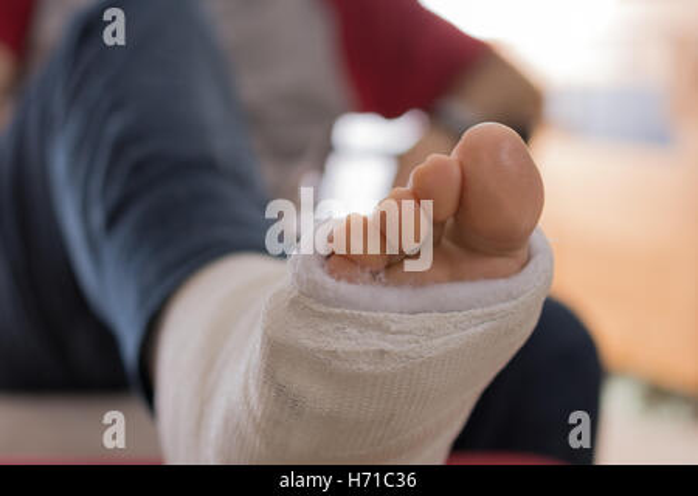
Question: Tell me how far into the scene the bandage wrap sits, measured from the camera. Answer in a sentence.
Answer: The bandage wrap sits about 548 mm away.

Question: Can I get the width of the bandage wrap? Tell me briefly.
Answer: Just about 103 mm.

